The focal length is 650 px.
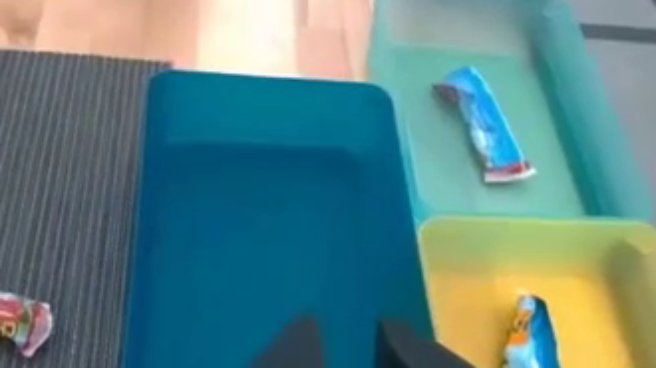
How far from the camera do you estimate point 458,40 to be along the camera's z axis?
2.134ft

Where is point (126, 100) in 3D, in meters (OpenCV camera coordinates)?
(-0.172, -0.071, 0.546)

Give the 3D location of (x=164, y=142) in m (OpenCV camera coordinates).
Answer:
(-0.133, -0.033, 0.517)

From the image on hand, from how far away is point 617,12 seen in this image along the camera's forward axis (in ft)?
7.50

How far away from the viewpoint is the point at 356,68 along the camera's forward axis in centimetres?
62.4

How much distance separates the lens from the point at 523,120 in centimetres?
62.0

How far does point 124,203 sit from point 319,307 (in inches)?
6.60

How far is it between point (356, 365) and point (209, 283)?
0.393 feet

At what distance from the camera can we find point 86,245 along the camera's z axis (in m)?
0.46

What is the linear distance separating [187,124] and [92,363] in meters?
0.20

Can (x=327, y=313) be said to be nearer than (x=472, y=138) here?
Yes

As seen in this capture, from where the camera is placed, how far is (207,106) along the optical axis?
1.665 feet

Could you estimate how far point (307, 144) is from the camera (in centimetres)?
54.8

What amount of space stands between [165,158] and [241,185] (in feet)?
0.21

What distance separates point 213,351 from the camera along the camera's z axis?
0.43m

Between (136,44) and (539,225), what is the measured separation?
38.0cm

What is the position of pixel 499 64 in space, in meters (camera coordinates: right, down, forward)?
(0.167, -0.115, 0.659)

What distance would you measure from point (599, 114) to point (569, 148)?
0.139 feet

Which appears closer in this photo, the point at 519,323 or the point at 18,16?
the point at 519,323

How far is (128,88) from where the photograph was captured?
0.55 m

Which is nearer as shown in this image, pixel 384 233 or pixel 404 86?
pixel 384 233

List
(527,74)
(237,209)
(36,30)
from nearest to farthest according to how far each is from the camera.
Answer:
(237,209) < (36,30) < (527,74)

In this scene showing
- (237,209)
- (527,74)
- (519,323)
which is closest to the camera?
(519,323)
